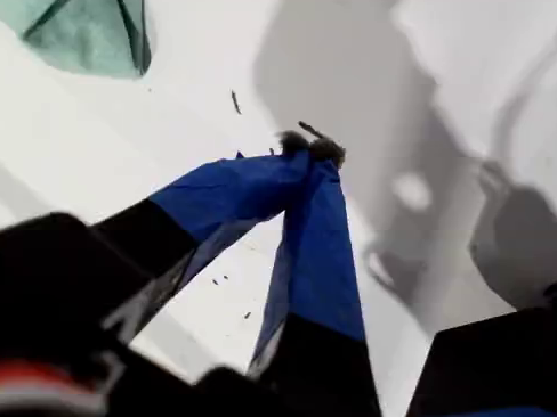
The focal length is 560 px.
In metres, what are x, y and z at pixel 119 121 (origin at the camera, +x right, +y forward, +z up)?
(-0.078, 0.278, 0.043)

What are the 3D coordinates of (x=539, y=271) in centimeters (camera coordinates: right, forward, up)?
(9.4, 20.1, -2.3)

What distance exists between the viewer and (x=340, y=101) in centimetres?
21.2

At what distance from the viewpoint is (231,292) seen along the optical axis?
0.952 ft

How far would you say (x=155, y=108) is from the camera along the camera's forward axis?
0.264m

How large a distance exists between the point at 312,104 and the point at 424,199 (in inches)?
2.27

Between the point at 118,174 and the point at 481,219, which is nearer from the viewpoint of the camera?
the point at 481,219

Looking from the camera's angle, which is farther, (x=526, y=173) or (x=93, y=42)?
(x=93, y=42)

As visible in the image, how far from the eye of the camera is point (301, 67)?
0.216 m

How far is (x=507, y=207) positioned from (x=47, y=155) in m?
0.240

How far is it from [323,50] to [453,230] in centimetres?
8.4

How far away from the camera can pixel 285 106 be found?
0.229m

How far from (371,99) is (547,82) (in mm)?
59

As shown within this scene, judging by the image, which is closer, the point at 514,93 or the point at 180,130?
the point at 514,93

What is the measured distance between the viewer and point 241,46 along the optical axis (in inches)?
8.86

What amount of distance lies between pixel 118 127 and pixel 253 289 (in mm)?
106

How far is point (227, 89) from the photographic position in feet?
0.782

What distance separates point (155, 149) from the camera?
27.5 cm

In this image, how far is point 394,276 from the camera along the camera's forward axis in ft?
0.774

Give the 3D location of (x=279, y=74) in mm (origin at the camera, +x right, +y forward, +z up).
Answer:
(0, 223, 54)

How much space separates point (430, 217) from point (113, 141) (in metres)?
0.164
